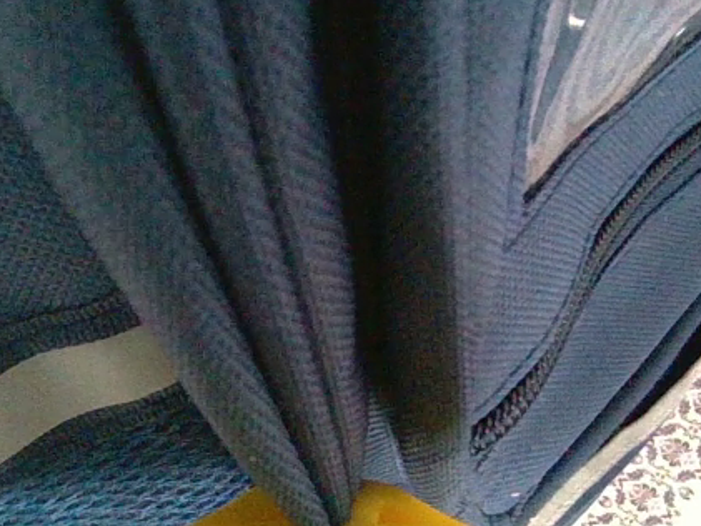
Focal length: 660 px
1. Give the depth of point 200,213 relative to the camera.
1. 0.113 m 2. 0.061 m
2
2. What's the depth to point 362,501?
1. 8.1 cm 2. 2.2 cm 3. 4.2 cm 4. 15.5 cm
1
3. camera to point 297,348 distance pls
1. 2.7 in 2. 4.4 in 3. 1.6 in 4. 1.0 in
1
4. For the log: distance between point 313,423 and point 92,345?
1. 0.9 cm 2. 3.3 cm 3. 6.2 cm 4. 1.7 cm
2
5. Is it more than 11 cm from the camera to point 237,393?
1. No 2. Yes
1
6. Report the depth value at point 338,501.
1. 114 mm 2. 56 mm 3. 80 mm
3
